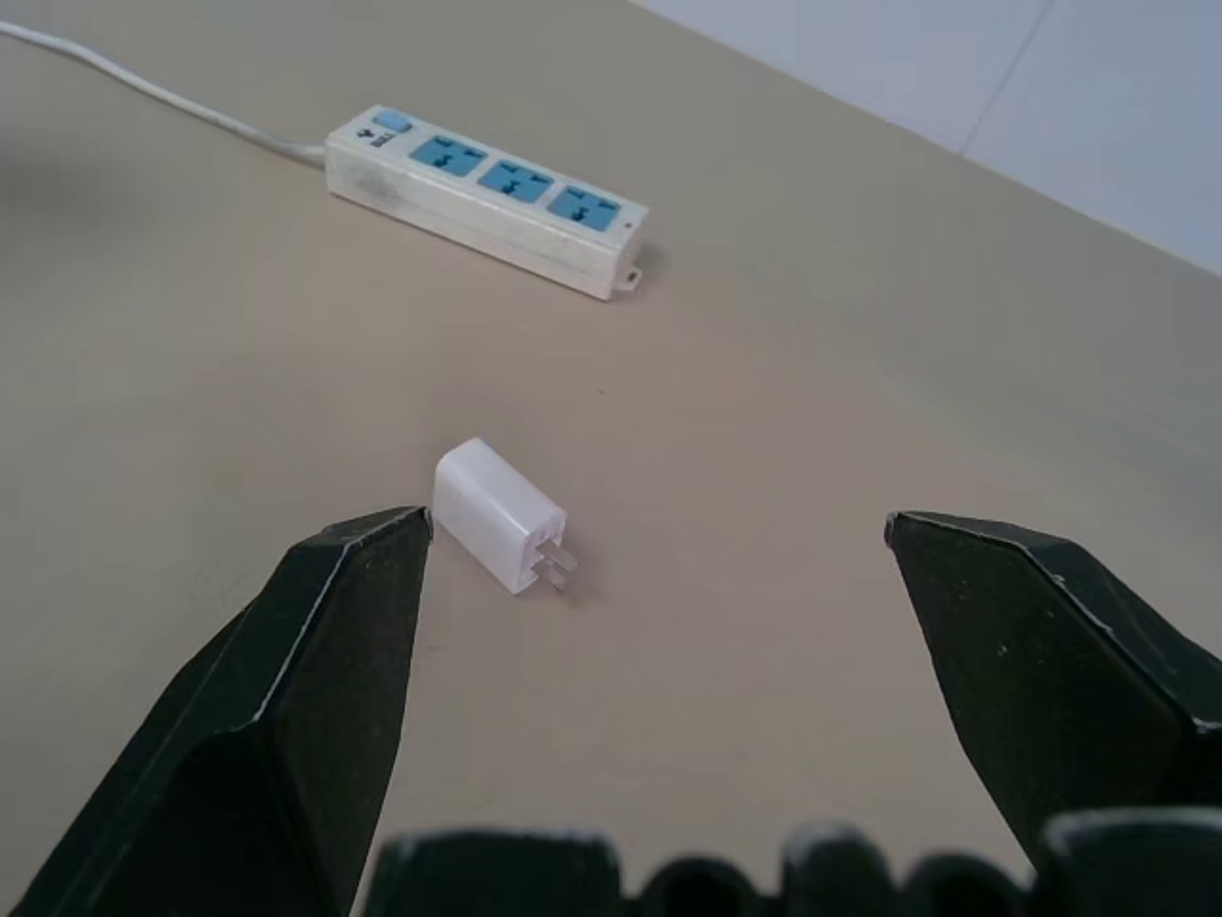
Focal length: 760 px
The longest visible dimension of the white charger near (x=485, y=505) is 6 cm.
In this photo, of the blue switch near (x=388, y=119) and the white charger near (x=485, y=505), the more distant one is the blue switch.
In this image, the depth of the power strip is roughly 35 cm.
